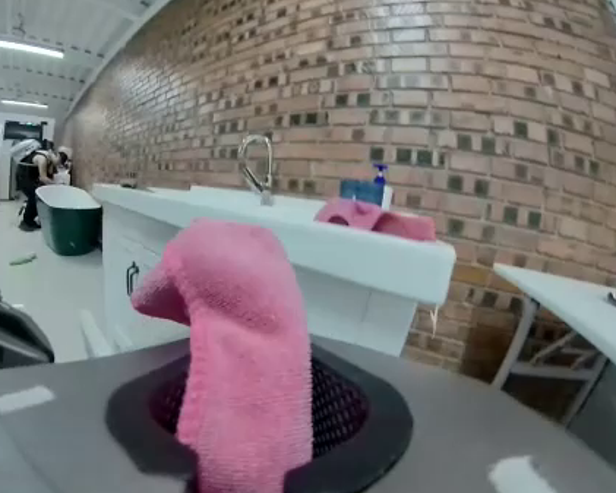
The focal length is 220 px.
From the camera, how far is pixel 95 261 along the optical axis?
1.60 meters

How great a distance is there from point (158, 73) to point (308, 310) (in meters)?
1.92

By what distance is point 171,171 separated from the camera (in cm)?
110.8

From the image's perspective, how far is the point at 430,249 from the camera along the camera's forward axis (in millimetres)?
192

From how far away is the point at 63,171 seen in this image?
2.14 metres

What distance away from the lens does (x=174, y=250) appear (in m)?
0.09

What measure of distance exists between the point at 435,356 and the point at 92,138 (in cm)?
398.5

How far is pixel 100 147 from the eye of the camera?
174.3 cm

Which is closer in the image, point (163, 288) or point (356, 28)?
point (163, 288)

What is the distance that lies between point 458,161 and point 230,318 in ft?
2.38

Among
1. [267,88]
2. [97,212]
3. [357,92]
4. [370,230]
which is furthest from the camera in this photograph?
[97,212]

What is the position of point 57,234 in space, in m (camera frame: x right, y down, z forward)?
(-2.488, -0.054, 1.363)

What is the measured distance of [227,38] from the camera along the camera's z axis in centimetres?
82.0

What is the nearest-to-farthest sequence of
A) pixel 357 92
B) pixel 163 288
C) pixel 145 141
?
pixel 163 288 → pixel 357 92 → pixel 145 141

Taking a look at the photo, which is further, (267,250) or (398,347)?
(398,347)

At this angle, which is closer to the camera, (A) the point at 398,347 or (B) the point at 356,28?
(A) the point at 398,347

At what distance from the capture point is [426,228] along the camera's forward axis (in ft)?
0.88

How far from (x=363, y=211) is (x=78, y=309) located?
1.74 m

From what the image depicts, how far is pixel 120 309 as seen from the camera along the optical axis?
2.041 ft

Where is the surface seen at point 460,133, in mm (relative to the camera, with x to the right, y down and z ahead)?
(454, -309, 552)

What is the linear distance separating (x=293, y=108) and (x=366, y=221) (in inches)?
27.09

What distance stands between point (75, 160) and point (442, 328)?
540.1 cm

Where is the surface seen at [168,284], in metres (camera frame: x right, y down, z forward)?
(-0.063, 0.019, 0.089)
